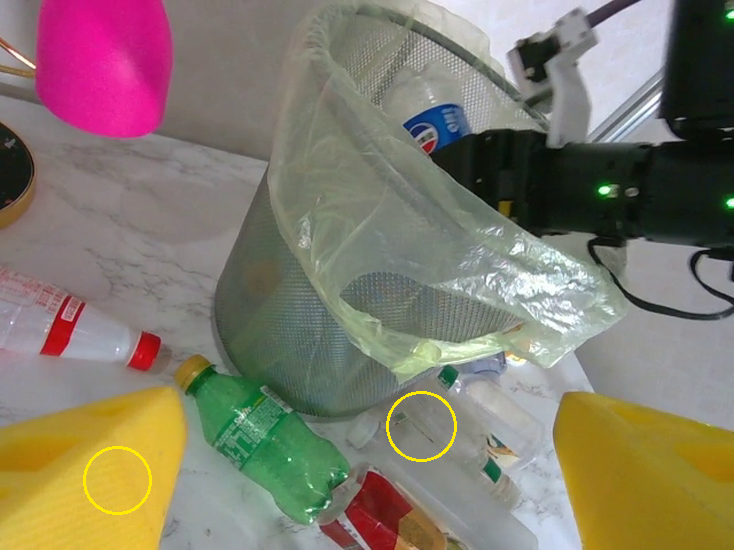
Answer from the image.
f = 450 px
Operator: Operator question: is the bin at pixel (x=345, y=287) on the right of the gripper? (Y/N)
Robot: N.
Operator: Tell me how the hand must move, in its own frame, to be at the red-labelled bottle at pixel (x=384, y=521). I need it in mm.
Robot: It needs 12 millimetres right, 267 millimetres down and 139 millimetres forward.
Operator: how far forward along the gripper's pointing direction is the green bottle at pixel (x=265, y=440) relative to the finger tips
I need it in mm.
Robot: Something like 164 millimetres.
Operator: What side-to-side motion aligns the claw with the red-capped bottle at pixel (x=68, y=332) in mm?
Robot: 220 millimetres left to line up with the red-capped bottle at pixel (x=68, y=332).
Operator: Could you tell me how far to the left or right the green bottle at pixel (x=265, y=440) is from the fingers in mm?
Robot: It comes to 80 millimetres left.
